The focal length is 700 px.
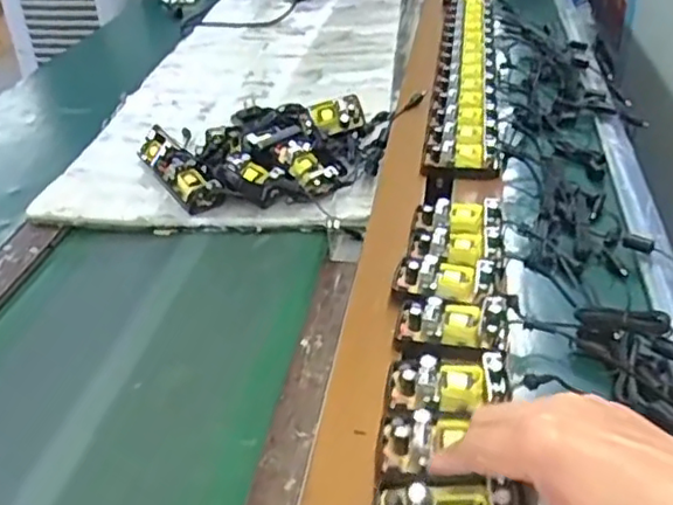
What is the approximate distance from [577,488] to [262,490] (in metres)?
0.24

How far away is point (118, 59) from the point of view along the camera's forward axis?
7.112 ft

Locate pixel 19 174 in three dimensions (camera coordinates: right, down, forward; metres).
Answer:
(-0.424, -0.104, 0.939)

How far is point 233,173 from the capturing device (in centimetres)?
78.8

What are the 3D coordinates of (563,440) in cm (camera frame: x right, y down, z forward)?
(10.2, 8.4, 31.4)

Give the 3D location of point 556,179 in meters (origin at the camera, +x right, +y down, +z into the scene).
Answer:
(0.249, -0.082, 0.793)

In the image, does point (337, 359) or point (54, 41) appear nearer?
point (337, 359)

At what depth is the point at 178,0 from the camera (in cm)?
170.4

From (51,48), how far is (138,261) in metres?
1.79

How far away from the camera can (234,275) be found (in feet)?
2.33

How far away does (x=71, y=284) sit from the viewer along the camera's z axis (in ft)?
2.42

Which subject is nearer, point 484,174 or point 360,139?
point 484,174

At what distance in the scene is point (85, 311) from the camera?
0.70m

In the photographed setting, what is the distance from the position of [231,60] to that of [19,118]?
0.36m

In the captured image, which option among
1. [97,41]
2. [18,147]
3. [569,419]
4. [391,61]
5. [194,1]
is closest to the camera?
[569,419]

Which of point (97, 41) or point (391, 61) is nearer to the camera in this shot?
point (391, 61)

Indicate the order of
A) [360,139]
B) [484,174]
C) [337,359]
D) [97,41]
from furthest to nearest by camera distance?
1. [97,41]
2. [360,139]
3. [484,174]
4. [337,359]

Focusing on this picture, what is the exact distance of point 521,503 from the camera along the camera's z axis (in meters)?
0.37

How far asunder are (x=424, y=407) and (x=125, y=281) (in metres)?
0.40

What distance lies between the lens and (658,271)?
2.170 ft

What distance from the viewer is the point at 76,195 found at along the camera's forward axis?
839mm

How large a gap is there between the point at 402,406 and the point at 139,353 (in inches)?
10.90

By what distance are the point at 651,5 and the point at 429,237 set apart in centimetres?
84.8
